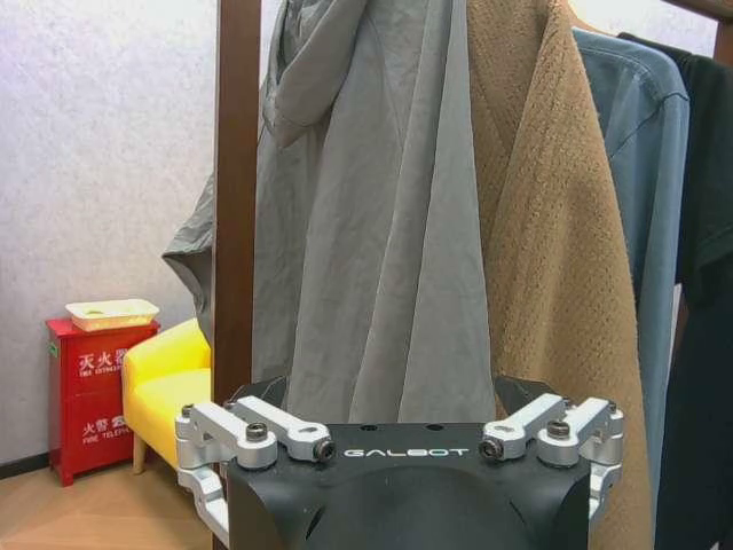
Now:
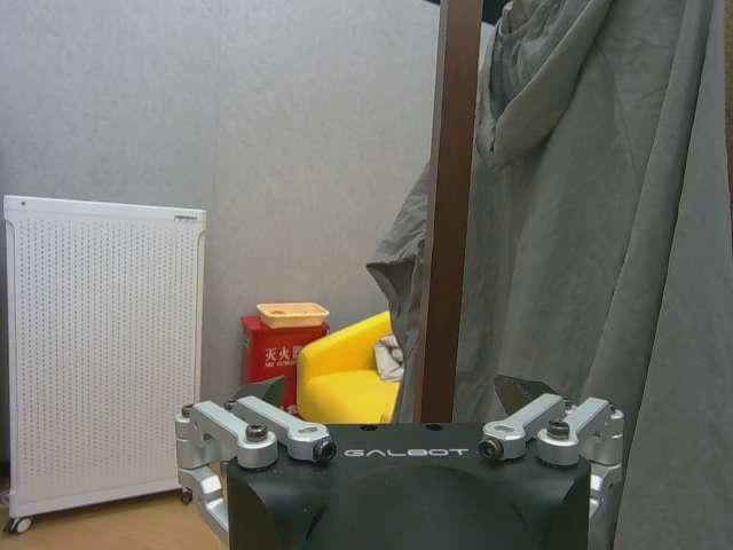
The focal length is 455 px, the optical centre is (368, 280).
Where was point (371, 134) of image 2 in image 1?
[201, 113]
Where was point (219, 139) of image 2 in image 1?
out of view
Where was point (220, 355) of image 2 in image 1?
[18, 368]
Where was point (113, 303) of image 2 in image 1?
out of view
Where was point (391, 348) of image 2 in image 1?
hidden
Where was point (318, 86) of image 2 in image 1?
[134, 54]
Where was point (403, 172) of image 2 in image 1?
hidden
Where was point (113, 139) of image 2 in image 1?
out of view
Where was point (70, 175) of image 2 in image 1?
out of view
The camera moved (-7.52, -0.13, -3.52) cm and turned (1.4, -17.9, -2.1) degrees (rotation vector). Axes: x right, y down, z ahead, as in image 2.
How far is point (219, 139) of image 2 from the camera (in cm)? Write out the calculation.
In image 1: out of view, so can't triangulate
Depth ≈ 185.7 cm
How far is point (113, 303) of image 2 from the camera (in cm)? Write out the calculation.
In image 1: out of view, so can't triangulate
Depth ≈ 137.3 cm
